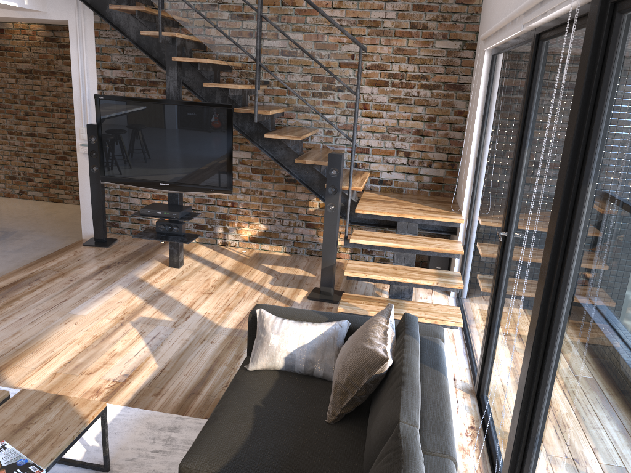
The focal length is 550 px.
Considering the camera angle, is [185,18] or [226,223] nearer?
[185,18]

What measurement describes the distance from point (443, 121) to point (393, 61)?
2.35ft

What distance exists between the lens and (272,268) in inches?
205

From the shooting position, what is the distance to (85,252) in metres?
5.31

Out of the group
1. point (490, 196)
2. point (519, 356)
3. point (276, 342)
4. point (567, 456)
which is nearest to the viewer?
point (567, 456)

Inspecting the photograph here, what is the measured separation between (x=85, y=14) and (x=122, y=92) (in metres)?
0.80

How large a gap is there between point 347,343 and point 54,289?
9.70 feet

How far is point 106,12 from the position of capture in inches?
191

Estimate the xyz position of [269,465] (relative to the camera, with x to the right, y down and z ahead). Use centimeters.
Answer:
(-17, 82, 203)

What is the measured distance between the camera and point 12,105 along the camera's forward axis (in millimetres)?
7669

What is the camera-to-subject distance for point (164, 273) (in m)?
4.91

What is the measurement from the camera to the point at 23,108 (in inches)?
301

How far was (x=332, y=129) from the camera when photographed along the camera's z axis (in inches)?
169

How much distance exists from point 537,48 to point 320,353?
1.82 metres

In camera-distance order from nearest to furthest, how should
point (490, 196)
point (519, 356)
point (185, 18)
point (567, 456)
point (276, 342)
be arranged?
point (567, 456) < point (519, 356) < point (276, 342) < point (490, 196) < point (185, 18)

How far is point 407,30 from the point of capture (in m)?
4.90

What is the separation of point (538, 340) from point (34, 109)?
302 inches

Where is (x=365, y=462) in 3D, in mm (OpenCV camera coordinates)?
(179, 784, 1971)

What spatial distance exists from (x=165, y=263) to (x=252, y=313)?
2609 millimetres

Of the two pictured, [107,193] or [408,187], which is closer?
[408,187]

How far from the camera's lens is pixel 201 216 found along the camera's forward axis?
574cm

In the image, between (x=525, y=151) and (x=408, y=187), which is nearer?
(x=525, y=151)

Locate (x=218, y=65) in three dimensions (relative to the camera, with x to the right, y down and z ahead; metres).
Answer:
(-0.86, -1.60, 4.86)
